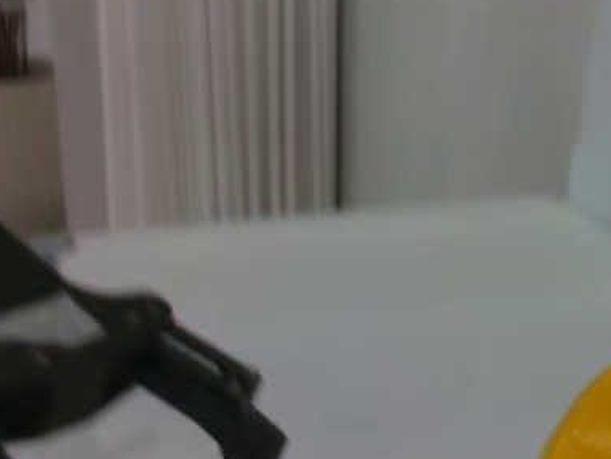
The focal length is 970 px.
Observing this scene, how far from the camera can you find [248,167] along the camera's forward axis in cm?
178.4

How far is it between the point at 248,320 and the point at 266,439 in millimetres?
241

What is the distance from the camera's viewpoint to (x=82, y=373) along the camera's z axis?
0.960ft

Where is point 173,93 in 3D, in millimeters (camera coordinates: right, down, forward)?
(-226, -234, 1694)

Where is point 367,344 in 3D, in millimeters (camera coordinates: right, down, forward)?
(34, 64, 536)

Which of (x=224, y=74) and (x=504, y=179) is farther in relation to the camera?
(x=224, y=74)

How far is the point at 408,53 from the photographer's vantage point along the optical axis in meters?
1.472

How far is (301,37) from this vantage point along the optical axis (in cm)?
172.7

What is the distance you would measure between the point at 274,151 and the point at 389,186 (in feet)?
0.903

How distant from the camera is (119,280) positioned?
2.029 feet

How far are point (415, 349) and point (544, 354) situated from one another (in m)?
0.072

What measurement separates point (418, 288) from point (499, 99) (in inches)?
25.17

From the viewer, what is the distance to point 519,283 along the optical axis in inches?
24.19

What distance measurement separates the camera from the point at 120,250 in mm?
668

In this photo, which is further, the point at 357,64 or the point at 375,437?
the point at 357,64

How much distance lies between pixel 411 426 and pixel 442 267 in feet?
0.640

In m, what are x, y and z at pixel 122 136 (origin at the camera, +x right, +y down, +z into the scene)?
(-0.312, -0.159, 1.698)

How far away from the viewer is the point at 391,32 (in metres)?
1.532

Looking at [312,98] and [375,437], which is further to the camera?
[312,98]

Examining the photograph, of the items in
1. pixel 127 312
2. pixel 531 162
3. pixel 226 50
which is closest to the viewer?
pixel 127 312

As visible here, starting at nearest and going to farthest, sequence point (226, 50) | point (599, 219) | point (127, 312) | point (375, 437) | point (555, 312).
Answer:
point (127, 312)
point (375, 437)
point (555, 312)
point (599, 219)
point (226, 50)

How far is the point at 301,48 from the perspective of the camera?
68.39 inches

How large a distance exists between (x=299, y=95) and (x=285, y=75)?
1.80 inches
